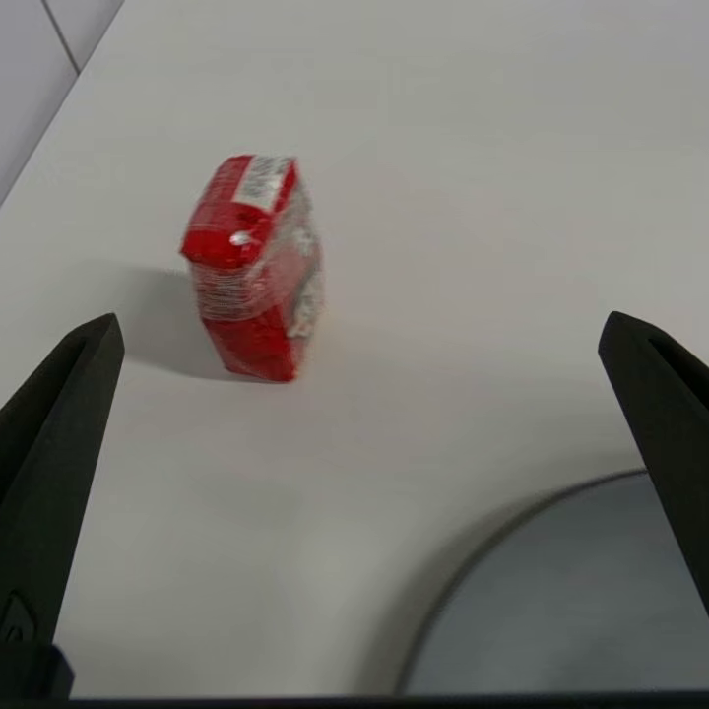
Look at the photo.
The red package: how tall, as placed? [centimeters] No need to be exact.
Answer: 9 centimetres
